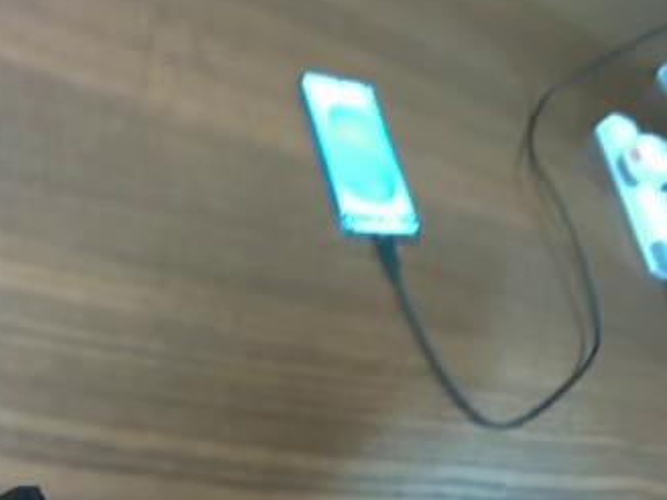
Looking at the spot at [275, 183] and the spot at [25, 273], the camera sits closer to the spot at [25, 273].
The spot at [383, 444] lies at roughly 395 millimeters from the camera.
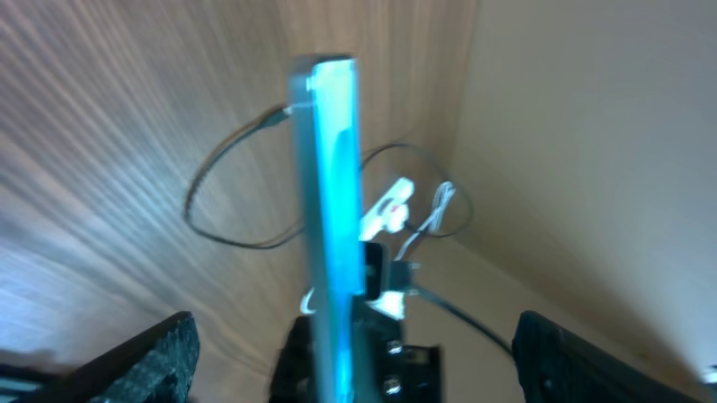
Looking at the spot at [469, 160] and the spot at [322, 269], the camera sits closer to the spot at [322, 269].
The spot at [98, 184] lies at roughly 275 millimeters from the camera.
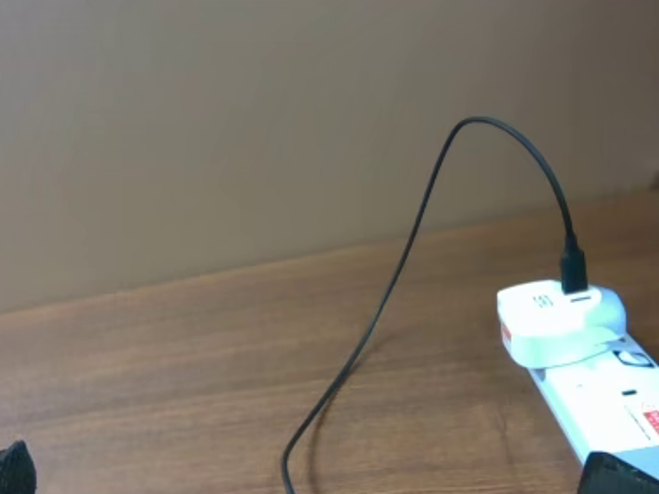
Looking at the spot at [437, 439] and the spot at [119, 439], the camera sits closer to the spot at [437, 439].
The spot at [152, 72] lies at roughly 560 millimeters from the camera.
